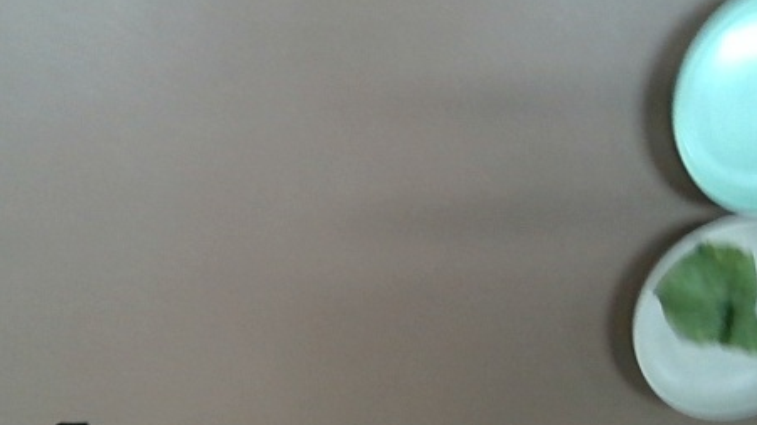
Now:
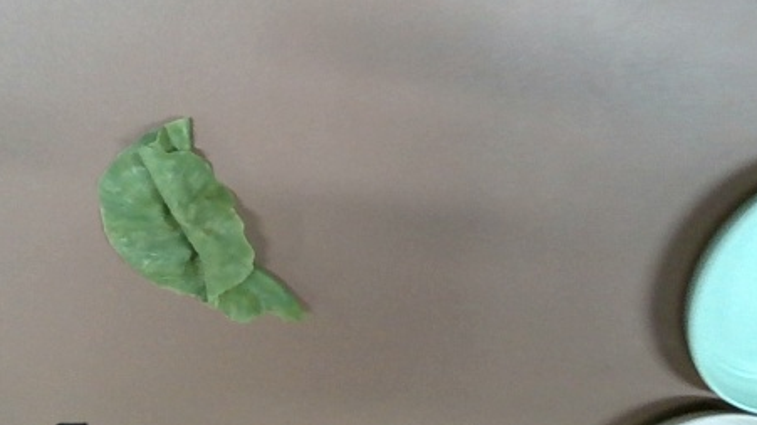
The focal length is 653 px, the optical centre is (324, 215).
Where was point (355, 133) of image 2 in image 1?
[374, 49]
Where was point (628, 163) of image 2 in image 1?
[591, 29]
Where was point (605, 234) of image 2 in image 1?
[588, 90]
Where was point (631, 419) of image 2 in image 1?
[657, 245]
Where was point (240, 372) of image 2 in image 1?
[328, 253]
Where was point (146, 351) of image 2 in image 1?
[255, 247]
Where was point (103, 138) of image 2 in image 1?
[198, 88]
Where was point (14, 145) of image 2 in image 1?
[140, 105]
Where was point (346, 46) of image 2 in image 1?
out of view
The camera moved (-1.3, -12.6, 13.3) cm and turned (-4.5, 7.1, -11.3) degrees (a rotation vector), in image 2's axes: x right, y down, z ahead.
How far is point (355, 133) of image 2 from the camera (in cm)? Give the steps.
In image 1: (374, 49)
Lens distortion: small
Without the rotation = (374, 49) rotated by (4.5, -7.1, 11.3) degrees = (331, 0)
Shift in y = 0 - 133 = -133 px
Pixels from centre = 0 - 215 = -215 px
Depth = (focal length * move down - pixels from centre * move ahead) / shift = (653 * (-12.6) - (-215) * 13.3) / (-133) = (-8227.8 - (-2859.5)) / (-133) = -5368.3 / (-133) = 40.4 cm
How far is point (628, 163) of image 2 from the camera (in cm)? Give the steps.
In image 1: (591, 29)
Lens distortion: small
Without the rotation = (591, 29) rotated by (4.5, -7.1, 11.3) degrees = (541, 30)
Shift in y = 30 - 163 = -133 px
Pixels from centre = 30 - 215 = -185 px
Depth = (focal length * move down - pixels from centre * move ahead) / shift = (653 * (-12.6) - (-185) * 13.3) / (-133) = (-8227.8 - (-2460.5)) / (-133) = -5767.3 / (-133) = 43.4 cm
